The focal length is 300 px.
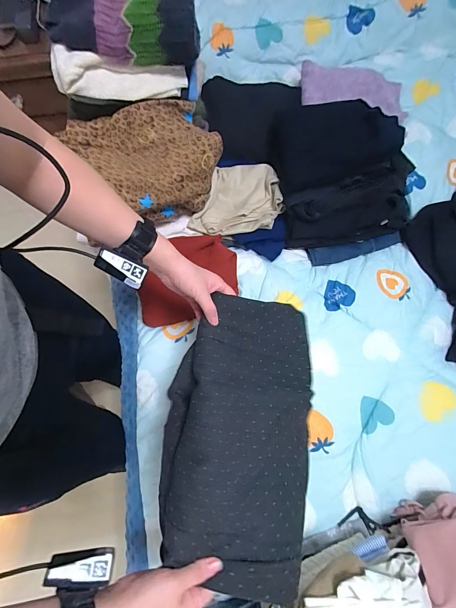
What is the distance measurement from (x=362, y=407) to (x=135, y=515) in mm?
547

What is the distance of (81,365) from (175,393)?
21.8 cm

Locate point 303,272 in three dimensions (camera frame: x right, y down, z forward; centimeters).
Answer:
(19.4, -8.1, 77.7)

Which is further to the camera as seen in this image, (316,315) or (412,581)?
(316,315)

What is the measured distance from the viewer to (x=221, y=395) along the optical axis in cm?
43.7

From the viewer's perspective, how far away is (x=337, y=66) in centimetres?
87.9

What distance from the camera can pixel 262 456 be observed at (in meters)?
0.422

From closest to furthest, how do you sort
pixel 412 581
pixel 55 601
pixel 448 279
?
pixel 55 601
pixel 412 581
pixel 448 279

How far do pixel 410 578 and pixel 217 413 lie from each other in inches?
15.05

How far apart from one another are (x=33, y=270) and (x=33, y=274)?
1.6cm

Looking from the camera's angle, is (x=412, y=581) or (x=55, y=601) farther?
(x=412, y=581)

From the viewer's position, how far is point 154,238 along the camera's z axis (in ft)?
1.436

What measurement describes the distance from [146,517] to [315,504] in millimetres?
351

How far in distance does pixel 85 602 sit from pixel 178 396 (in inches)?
10.09

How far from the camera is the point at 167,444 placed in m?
0.473

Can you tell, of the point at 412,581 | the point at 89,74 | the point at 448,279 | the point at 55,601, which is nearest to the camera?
the point at 55,601

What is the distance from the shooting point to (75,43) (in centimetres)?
57.3

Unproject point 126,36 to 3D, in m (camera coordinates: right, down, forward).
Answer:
(-0.190, -0.501, 0.570)

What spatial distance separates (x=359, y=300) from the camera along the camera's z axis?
744 mm

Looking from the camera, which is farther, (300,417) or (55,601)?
(300,417)

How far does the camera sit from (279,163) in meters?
0.764

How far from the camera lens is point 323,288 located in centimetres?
75.9

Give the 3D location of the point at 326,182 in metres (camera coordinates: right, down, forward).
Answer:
(0.223, -0.274, 0.687)
